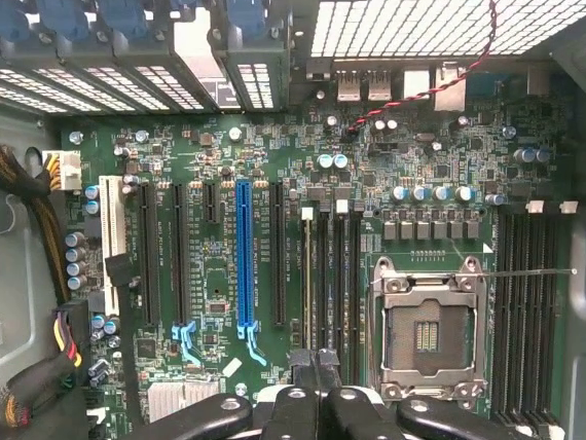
distance the socket @ column 427, row 330 and the spot at column 508, row 333
I need it in mm. A rough figure will do. Answer in a sentence.
I'd say 54 millimeters.
What is the distance between the camera and the spot at column 399, row 218 (mm)? A rough figure will do. Tell me briefly.
258 millimeters or so.
At what distance from the camera does the socket @ column 427, row 330 appear (mm)? A rough figure will do. Tell me briefly.
Approximately 262 millimeters.
Measured from the camera, is the spot at column 113, row 431 farther than the spot at column 24, row 282?
yes
